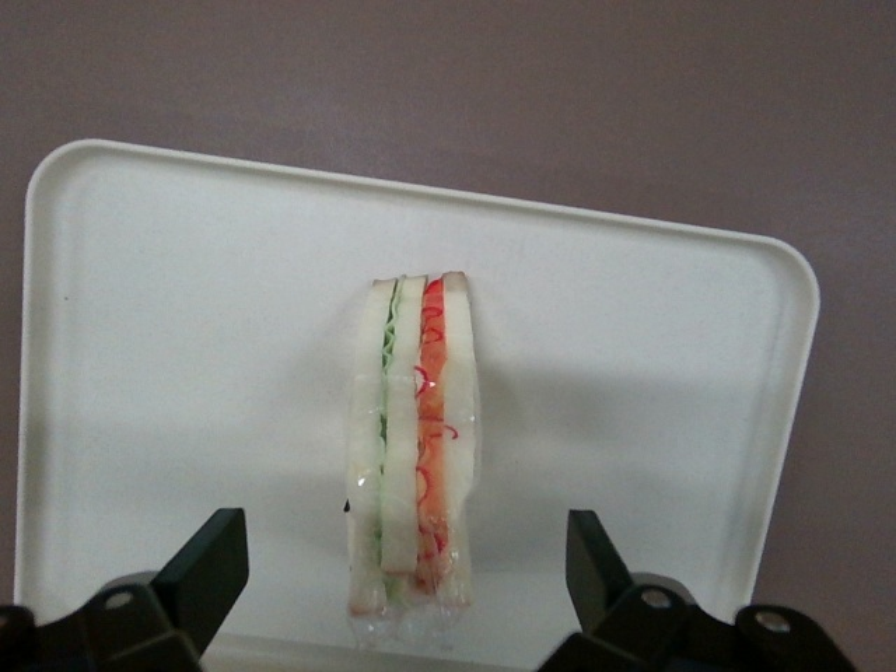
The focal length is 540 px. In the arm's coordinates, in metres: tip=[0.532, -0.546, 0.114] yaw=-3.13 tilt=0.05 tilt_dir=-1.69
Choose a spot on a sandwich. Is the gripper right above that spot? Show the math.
Sandwich: at (410, 457)
Going straight down, the gripper lands at: (418, 469)
Offset right in the image ≈ -0.003 m
Offset up in the image ≈ 0.004 m
Image right, in the arm's axes = (cos(yaw), sin(yaw)) = (cos(-3.13), sin(-3.13)) = (-1.000, -0.012)
Image up, in the arm's axes = (-sin(yaw), cos(yaw)) = (0.012, -1.000)
Move = offset right × image right + offset up × image up = -0.003 × (-1.000, -0.012) + 0.004 × (0.012, -1.000) = (0.003, -0.004) m
Target = tip + move = (0.532, -0.546) + (0.003, -0.004) = (0.535, -0.550) m
Distance to move = √(0.003² + (-0.004)²) = 0.005 m
Lined up (within 0.02 m)? 0.005 < 0.02, so yes
